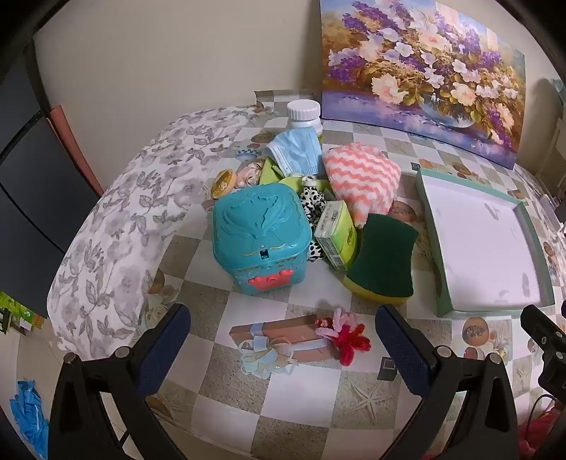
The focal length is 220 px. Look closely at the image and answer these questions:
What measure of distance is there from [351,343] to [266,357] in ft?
0.274

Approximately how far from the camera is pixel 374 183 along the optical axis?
232 millimetres

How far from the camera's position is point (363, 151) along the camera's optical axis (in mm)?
281

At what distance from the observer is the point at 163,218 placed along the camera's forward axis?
313 millimetres

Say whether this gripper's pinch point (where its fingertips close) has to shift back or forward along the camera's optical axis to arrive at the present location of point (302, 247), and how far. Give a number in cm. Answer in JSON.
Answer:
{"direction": "forward", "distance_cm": 3.7}

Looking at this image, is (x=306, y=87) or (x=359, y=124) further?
(x=306, y=87)

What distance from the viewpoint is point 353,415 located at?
0.150 meters

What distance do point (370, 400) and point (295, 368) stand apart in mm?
84

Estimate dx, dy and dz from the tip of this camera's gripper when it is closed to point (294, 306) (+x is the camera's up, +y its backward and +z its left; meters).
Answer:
(-0.032, -0.091, -0.014)

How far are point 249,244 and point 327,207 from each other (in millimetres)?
95

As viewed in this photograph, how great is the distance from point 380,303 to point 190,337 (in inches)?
8.29

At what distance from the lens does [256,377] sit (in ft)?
0.600

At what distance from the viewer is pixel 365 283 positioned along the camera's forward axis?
0.652 feet

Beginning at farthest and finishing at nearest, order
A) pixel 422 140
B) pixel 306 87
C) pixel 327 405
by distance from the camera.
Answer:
pixel 306 87, pixel 422 140, pixel 327 405

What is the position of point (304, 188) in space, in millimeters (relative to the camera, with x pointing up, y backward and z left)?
(66, -258, -27)

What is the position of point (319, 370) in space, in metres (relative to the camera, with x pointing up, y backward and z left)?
(-0.123, -0.181, -0.036)

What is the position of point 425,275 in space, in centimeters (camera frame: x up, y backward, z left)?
(-3.9, -22.1, -17.5)

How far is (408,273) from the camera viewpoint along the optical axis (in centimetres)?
19.7

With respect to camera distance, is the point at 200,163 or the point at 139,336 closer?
the point at 139,336

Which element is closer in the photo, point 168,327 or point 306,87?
point 168,327

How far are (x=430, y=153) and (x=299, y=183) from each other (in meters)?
0.324

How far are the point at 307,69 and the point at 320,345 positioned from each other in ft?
2.007

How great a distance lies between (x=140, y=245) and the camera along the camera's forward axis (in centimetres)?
28.9

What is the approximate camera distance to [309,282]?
0.235 metres

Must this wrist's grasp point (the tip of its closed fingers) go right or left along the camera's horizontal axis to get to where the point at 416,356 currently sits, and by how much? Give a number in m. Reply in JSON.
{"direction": "right", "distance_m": 0.051}

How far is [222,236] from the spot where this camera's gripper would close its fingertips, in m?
0.074

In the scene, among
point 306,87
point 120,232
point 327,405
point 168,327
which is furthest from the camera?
point 306,87
